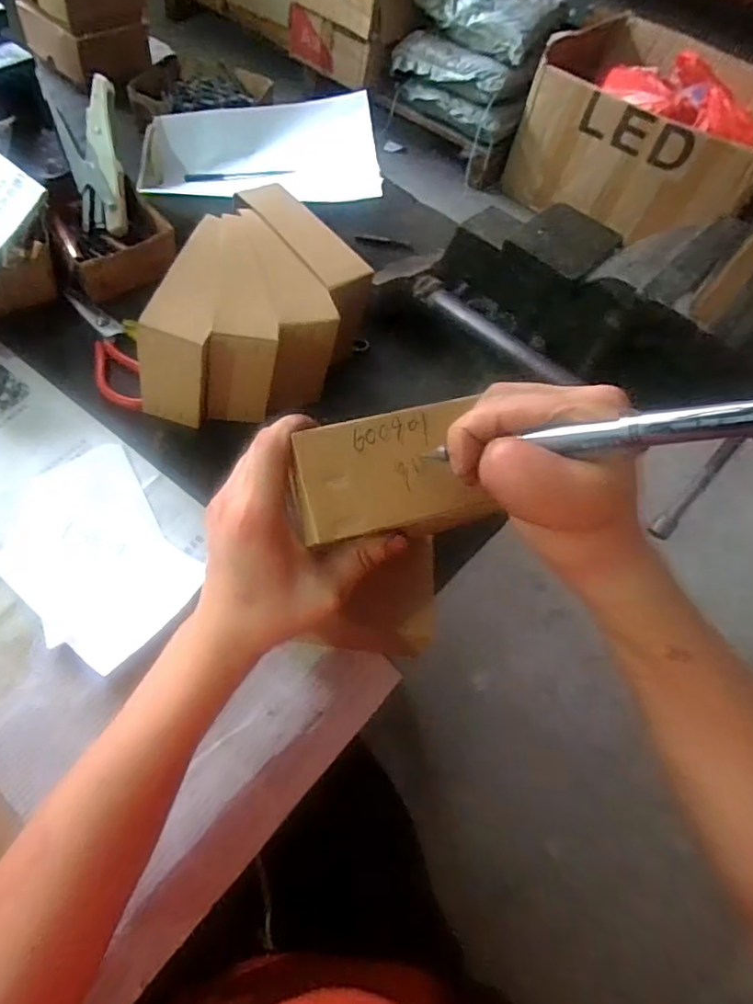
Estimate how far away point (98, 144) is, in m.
0.636
